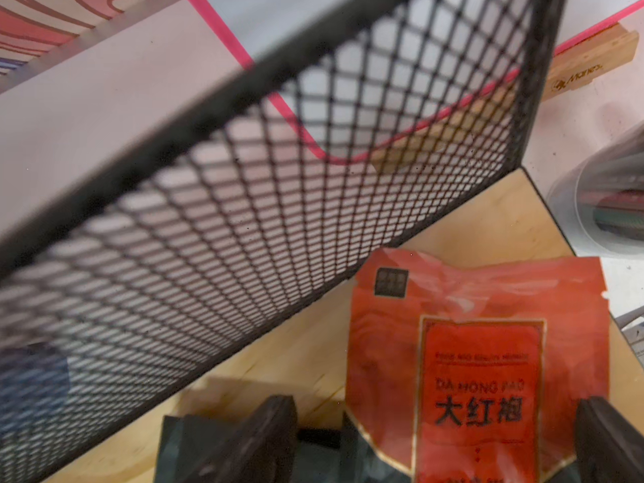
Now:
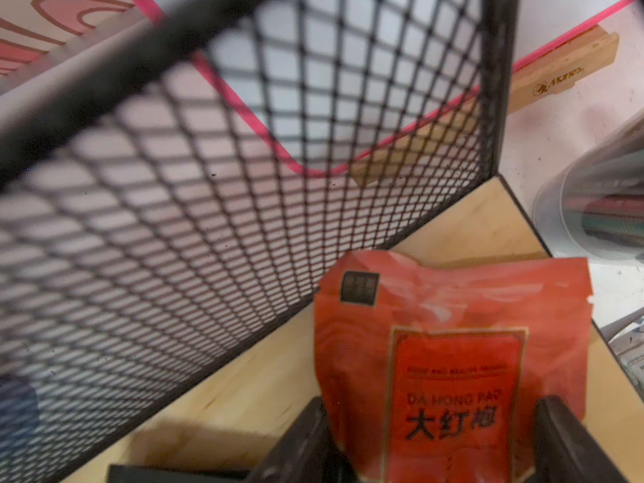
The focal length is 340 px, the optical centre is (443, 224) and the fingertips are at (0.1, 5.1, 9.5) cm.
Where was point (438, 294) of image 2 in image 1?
[462, 288]
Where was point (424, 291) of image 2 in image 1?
[449, 286]
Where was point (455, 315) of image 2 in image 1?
[478, 306]
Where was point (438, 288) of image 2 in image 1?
[462, 283]
